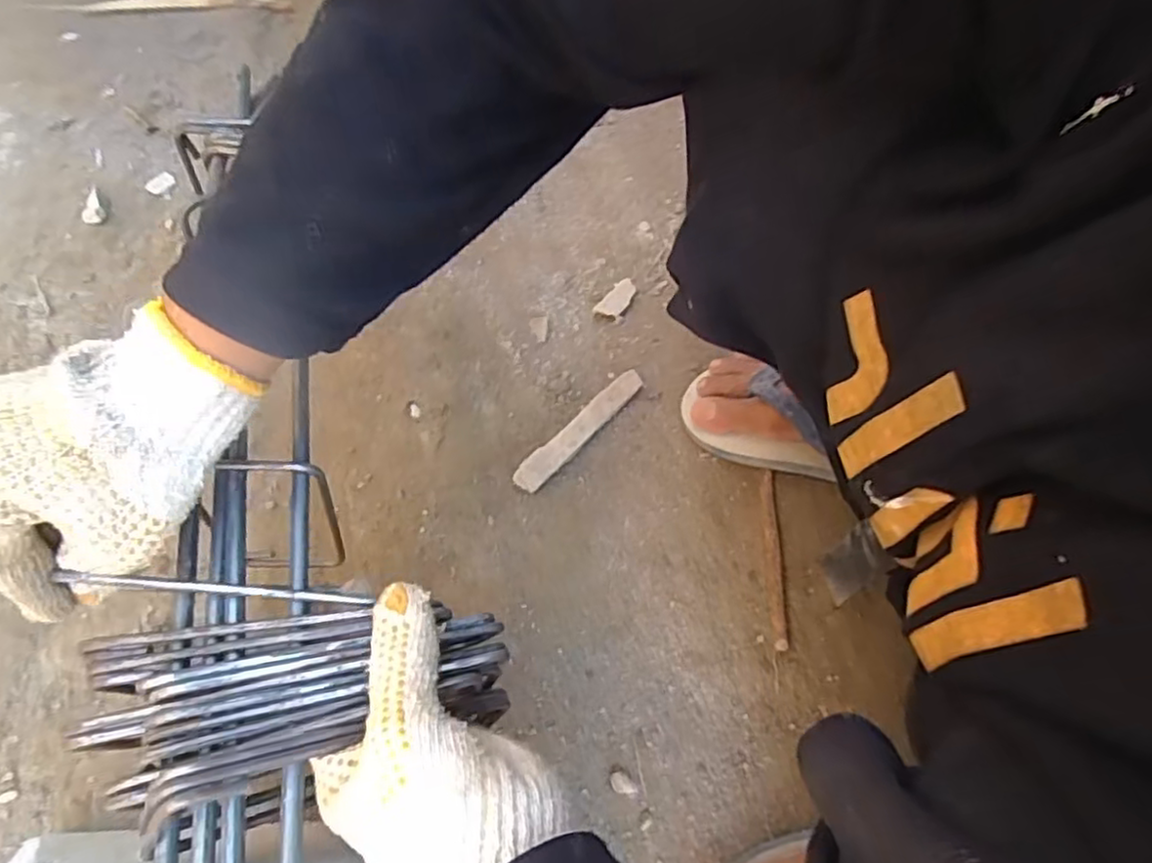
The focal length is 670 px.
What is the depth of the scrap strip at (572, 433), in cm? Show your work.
Opposite edges: (517, 487), (639, 376)
Physical span: about 13.9 cm
Span in pixels = sqrt((639 - 517)^2 + (487 - 376)^2) = 165 px
Distance from the camera = focal length * physical span / span in pixels = 670 * 13.9 / 165 = 56.4 cm
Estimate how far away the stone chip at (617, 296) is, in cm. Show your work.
Opposite edges: (630, 279), (596, 315)
Physical span: about 4.7 cm
Span in pixels = sqrt((630 - 596)^2 + (315 - 279)^2) = 50 px
Distance from the camera = focal length * physical span / span in pixels = 670 * 4.7 / 50 = 63.0 cm
